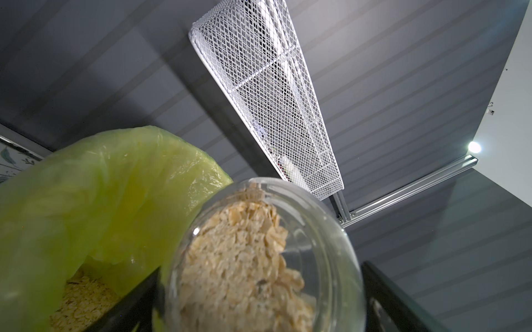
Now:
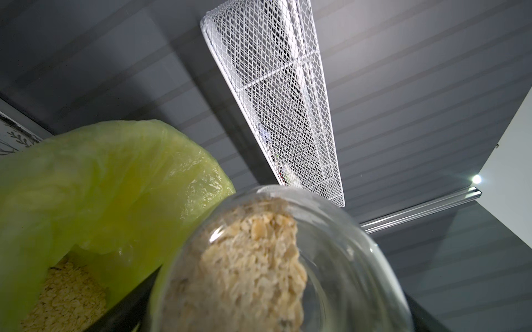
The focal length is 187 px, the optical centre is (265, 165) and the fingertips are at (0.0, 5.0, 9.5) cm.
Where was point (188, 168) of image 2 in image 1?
[187, 169]
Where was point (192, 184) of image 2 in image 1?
[193, 185]
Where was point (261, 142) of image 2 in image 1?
[257, 136]
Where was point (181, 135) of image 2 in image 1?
[176, 139]
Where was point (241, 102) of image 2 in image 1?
[234, 102]
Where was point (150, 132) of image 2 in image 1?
[146, 138]
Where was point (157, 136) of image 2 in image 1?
[153, 141]
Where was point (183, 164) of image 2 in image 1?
[182, 166]
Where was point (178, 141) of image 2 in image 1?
[174, 144]
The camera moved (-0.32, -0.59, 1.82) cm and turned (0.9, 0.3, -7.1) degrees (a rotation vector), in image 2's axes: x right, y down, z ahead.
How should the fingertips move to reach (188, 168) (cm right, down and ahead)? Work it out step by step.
In image 1: (187, 169)
Lens distortion: small
Without the rotation = (187, 169) rotated by (-0.9, -0.3, 7.1) degrees = (186, 162)
Parallax in y = 162 - 168 = -6 px, too small to triangulate
Depth ~ 22.5 cm
Right of the camera = (x - centre x) * depth / focal length = (188 - 265) * 22.5 / 187 = -9.3 cm
Down from the camera = (y - centre y) * depth / focal length = (168 - 165) * 22.5 / 187 = 0.4 cm
Offset = (right, down, depth) - fingertips = (-9.3, 0.4, 22.5) - (0.0, 5.0, 9.5) = (-9.3, -4.6, 13.0) cm
Would closing now pinch that exact spot? no
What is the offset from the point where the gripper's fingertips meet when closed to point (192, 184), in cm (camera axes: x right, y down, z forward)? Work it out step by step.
In image 1: (193, 185)
Lens distortion: small
Without the rotation = (193, 185) rotated by (-0.9, -0.3, 7.1) degrees = (190, 179)
Parallax in y = 179 - 184 = -5 px, too small to triangulate
Depth ~ 24.0 cm
Right of the camera = (x - centre x) * depth / focal length = (192 - 265) * 24.0 / 187 = -9.4 cm
Down from the camera = (y - centre y) * depth / focal length = (184 - 165) * 24.0 / 187 = 2.4 cm
Offset = (right, down, depth) - fingertips = (-9.4, 2.4, 24.0) - (0.0, 5.0, 9.5) = (-9.4, -2.6, 14.5) cm
Would closing now pinch that exact spot? no
